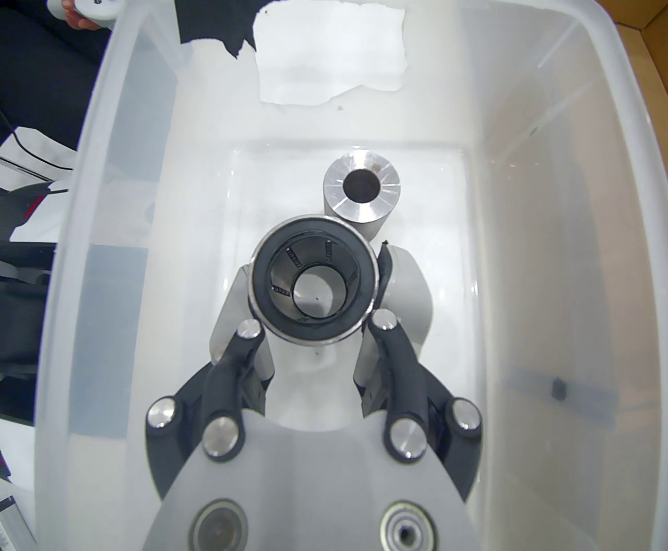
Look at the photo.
| point (509, 409) depth (from camera) | 131 millimeters |
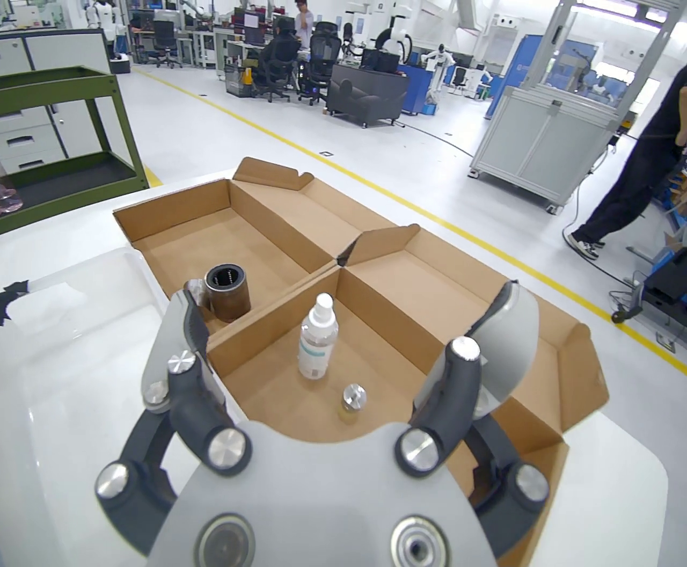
| point (187, 12) depth (from camera) | 4227 millimeters |
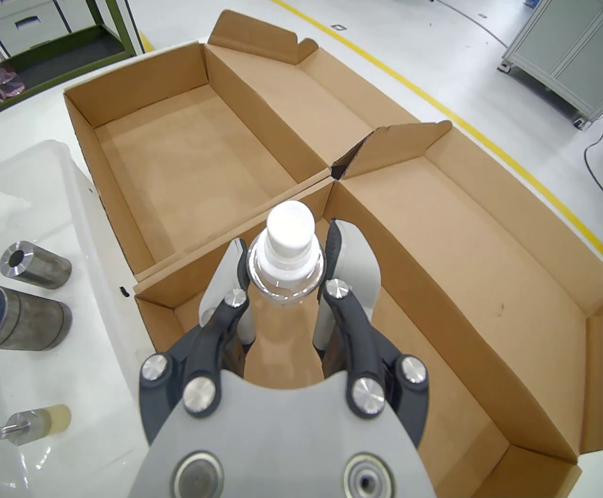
| point (118, 306) depth (from camera) | 147 millimeters |
